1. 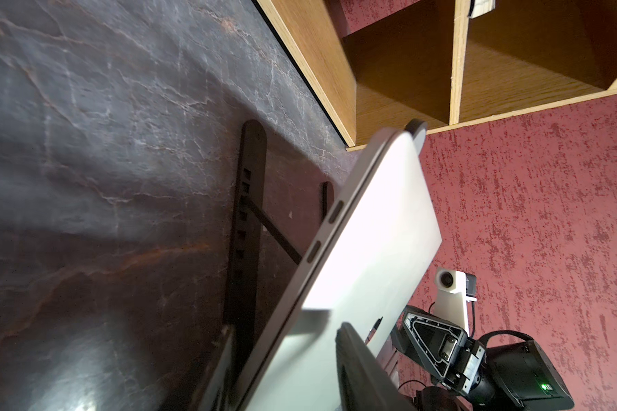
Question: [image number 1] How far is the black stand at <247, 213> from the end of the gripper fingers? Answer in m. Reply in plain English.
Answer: The fingertips are 0.105 metres from the black stand at <247, 213>.

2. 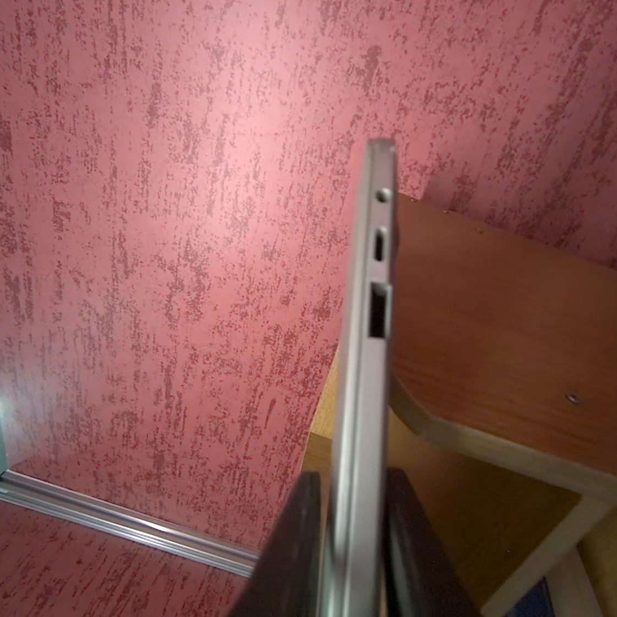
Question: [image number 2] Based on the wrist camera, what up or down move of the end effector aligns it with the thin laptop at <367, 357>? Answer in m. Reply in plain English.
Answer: About 0.036 metres up.

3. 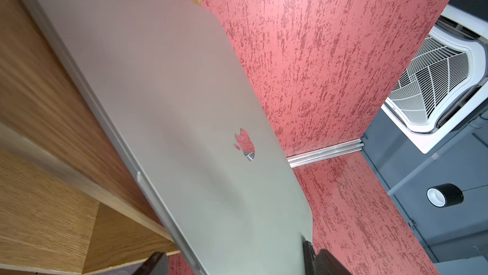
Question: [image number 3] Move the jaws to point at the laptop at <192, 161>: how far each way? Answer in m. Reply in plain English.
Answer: It needs 0.030 metres left and 0.032 metres up.

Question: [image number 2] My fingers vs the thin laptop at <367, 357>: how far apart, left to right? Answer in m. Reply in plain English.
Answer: 0.004 metres right to line up with the thin laptop at <367, 357>.

